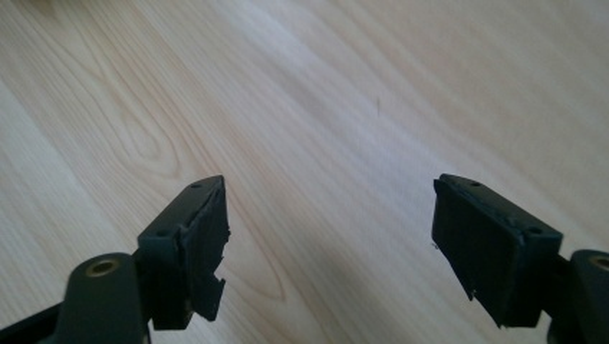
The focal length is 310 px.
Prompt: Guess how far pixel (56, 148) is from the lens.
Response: about 15.3 cm

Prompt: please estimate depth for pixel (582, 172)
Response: about 16.2 cm

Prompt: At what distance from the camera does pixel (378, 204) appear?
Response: about 15.3 cm

